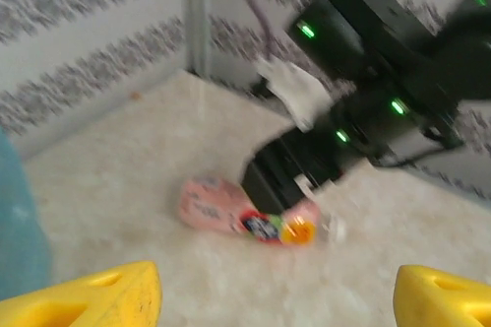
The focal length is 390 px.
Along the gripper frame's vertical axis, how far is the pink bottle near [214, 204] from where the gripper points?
The gripper should go 20.1 centimetres down.

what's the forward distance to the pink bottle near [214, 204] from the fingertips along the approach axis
That'd be 31.7 centimetres.

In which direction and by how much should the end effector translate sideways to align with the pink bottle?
From here, 7.5 centimetres to the left.

